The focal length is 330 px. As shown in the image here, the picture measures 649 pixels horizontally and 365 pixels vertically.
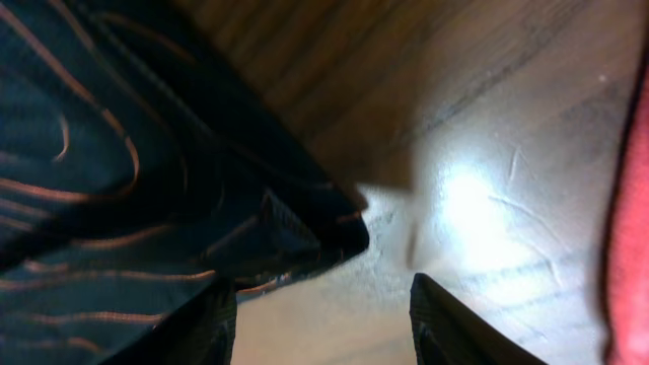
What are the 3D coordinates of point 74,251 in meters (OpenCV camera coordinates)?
(-0.083, 0.024, 0.110)

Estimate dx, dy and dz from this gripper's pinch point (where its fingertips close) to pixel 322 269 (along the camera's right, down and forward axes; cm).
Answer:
(0.1, -0.6, 1.1)

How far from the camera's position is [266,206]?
3.71 inches

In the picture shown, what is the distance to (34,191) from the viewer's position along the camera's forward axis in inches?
3.86

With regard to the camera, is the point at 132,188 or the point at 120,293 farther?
the point at 120,293

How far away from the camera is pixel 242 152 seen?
0.09 m

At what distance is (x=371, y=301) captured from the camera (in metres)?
0.11

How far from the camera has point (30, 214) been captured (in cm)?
10.3

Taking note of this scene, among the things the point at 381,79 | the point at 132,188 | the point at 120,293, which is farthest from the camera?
the point at 120,293

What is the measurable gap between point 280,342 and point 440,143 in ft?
0.33

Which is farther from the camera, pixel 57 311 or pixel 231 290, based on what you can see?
pixel 57 311

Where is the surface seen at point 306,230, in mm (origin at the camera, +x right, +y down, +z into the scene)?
(-4, 15, 98)

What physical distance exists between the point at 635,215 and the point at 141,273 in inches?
5.68

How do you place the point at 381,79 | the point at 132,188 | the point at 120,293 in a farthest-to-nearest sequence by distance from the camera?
1. the point at 120,293
2. the point at 132,188
3. the point at 381,79

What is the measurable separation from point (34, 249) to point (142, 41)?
8.7 centimetres

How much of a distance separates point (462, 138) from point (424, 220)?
1.03 inches

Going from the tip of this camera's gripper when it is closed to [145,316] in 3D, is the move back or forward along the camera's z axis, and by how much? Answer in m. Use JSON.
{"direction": "forward", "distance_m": 0.030}

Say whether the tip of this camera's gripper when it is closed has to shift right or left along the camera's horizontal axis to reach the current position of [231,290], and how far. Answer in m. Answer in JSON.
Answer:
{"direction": "left", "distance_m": 0.025}

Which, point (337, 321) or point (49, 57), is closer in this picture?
point (49, 57)

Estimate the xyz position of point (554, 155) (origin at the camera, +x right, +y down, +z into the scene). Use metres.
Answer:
(0.057, -0.006, 0.079)

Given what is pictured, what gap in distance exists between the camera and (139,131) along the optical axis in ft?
0.28

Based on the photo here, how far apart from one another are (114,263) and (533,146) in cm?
13.2

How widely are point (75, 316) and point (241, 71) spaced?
123mm

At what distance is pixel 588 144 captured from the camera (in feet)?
0.25

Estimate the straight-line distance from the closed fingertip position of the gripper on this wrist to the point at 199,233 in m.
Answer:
0.04

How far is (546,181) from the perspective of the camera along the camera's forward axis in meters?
0.08

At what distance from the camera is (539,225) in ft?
0.30
